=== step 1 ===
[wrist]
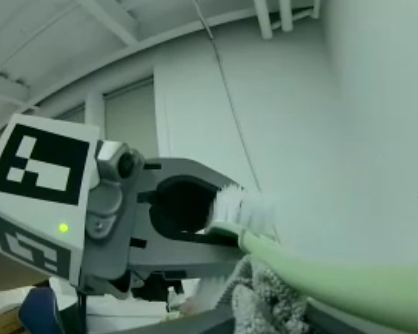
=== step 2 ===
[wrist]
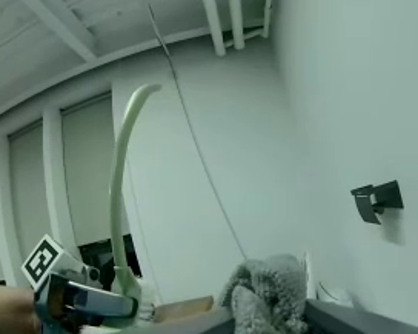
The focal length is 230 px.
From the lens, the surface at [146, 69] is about 2.23 m away.
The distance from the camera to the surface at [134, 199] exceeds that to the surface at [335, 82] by 1.13 m.
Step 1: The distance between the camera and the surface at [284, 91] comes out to 1.71 m.
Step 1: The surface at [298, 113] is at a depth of 1.65 m.
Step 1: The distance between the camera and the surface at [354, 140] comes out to 1.40 m.
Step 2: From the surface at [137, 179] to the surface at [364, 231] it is 1.78 m.
